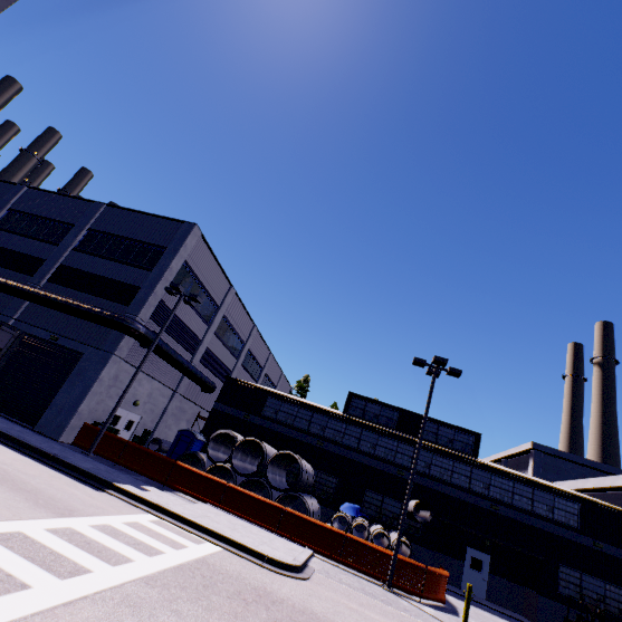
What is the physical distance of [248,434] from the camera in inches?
1068

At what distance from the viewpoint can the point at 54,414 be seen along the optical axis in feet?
64.3

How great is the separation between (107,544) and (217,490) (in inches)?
384

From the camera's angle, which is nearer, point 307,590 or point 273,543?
point 307,590

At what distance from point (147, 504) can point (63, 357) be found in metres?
13.3

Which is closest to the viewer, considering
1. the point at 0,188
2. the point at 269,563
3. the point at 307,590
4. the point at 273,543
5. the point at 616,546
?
the point at 307,590

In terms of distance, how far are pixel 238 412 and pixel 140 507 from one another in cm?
1571

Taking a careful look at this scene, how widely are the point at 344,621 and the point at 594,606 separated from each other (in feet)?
58.0

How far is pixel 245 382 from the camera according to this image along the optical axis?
2898cm

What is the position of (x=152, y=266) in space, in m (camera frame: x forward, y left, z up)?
(23.91, 10.52, 2.96)

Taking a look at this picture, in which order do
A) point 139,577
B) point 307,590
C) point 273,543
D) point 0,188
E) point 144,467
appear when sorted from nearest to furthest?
point 139,577 < point 307,590 < point 273,543 < point 144,467 < point 0,188

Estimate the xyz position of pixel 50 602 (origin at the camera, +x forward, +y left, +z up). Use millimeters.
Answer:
(5204, 3751, -4207)

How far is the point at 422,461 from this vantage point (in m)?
24.9

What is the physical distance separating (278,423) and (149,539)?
18.0m

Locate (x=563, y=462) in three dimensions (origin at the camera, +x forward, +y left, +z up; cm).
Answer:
(4178, -2986, -1797)

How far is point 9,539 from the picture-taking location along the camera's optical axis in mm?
6573

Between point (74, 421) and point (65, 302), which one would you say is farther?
point (65, 302)

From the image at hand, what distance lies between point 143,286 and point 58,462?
38.1 feet

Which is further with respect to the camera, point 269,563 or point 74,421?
point 74,421

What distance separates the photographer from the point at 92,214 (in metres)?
26.5

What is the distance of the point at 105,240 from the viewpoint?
1005 inches

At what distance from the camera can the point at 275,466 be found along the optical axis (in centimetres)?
2062

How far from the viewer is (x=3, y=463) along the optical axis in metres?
11.3
